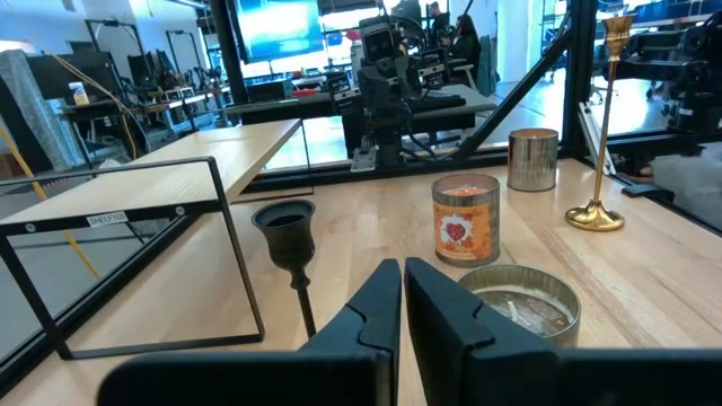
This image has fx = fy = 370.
Tell me the horizontal and vertical moves to align the end effector with the gold stem at pixel (613, 62). I need it in mm. Reply in plain English.
Shift it 268mm right and 70mm up.
Tell me how much farther the gripper must advance to line up with the gold stem at pixel (613, 62). I need it in mm. Reply in plain English.
I'd say 341mm.
Is the black candle stick holder at pixel (282, 220) sitting left or right of the fingertips? Reply in plain English.
Going by the photo, left.
Along the gripper's forward direction, how far do the fingertips have left to the black candle stick holder at pixel (282, 220)? I need it in mm. Reply in plain English.
About 83mm.
